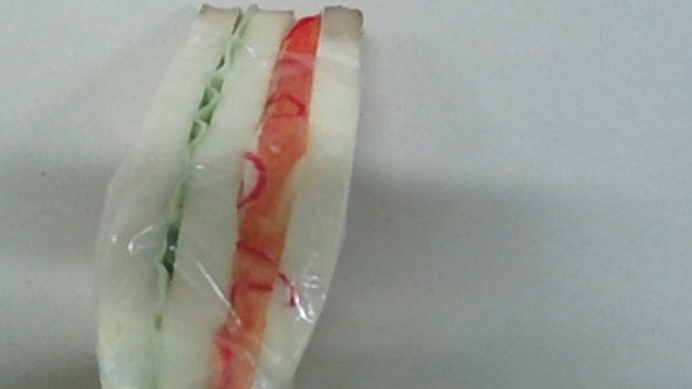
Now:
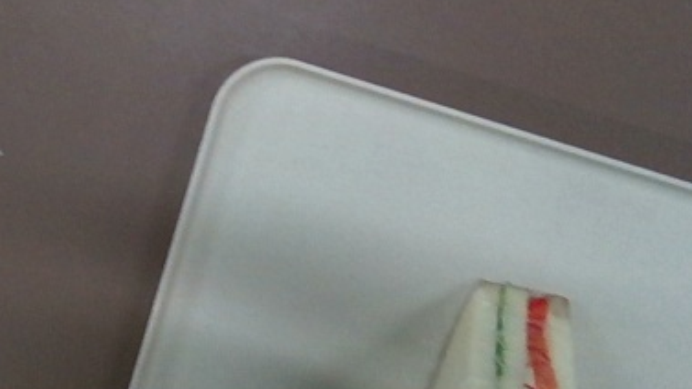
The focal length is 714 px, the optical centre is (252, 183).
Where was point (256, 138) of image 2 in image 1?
out of view
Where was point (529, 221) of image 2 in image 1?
out of view
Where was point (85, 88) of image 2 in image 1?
out of view
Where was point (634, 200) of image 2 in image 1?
out of view
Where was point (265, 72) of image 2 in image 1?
out of view
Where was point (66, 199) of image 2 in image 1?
out of view
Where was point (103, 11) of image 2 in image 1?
out of view
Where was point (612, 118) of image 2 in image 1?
out of view
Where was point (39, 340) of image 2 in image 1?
out of view
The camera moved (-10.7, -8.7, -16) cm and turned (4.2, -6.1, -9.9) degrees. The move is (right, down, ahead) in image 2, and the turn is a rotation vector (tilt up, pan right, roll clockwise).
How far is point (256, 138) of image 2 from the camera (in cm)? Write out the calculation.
Same point in image 1: out of view, so can't triangulate
Depth: about 36.7 cm
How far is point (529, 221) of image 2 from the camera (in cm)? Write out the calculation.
Same point in image 1: out of view, so can't triangulate
Depth: about 36.6 cm
